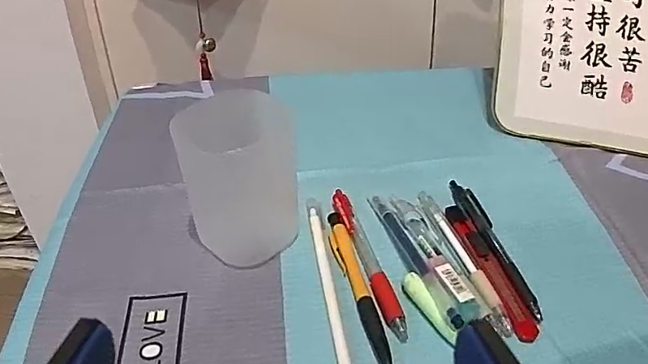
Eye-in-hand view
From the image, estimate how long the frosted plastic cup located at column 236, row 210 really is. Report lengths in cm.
11.7 cm.
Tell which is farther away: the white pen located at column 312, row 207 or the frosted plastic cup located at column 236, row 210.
The white pen.
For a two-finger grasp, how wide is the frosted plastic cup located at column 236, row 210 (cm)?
7.0 cm.
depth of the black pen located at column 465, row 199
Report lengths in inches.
14.3 in.
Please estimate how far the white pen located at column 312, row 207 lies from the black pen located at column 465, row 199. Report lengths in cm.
11.8 cm.
